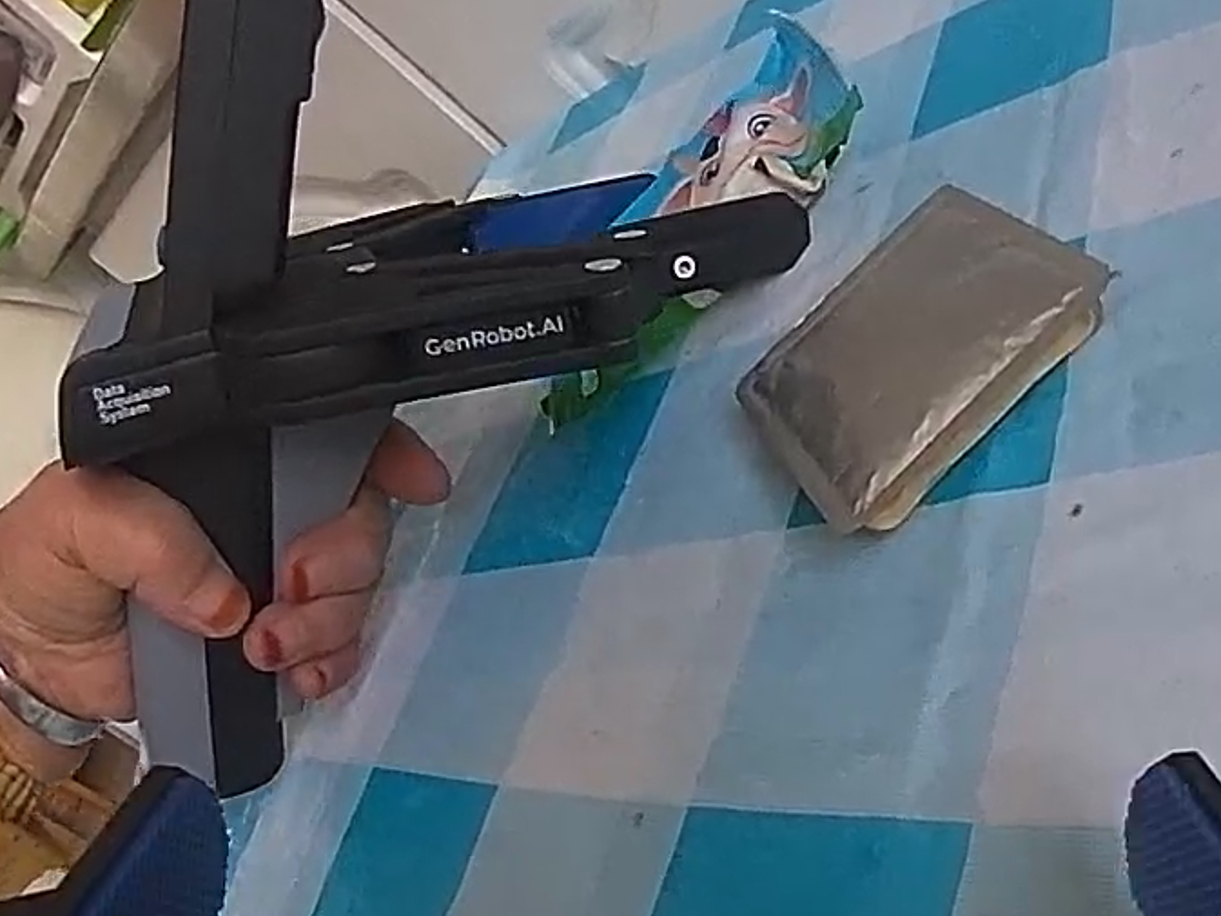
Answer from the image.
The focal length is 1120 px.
Query: Does hugging the right side of the frame give less or more clearance from the sachet located at (924, 378) than hugging the left side?
Result: less
Query: If the sachet located at (924, 378) were put where the packet located at (762, 131) is and the packet located at (762, 131) where the sachet located at (924, 378) is, would the packet located at (762, 131) be moving toward the camera?
Result: yes
Query: If you slide a sheet of paper down over the printed photo from its top edge, which of the packet located at (762, 131) or the sachet located at (924, 378) gets hidden first?
Result: the packet
